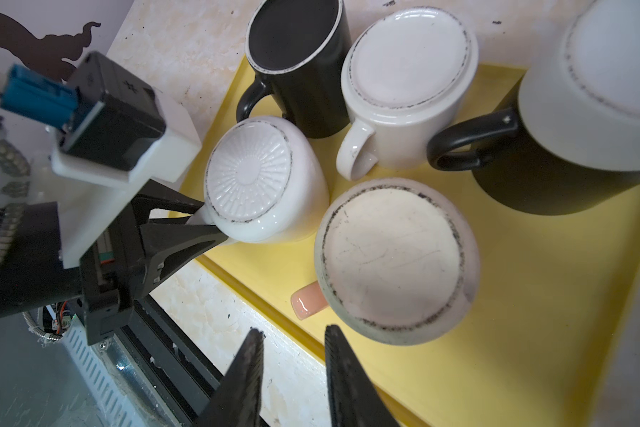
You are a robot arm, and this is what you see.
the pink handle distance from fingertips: 7.6 cm
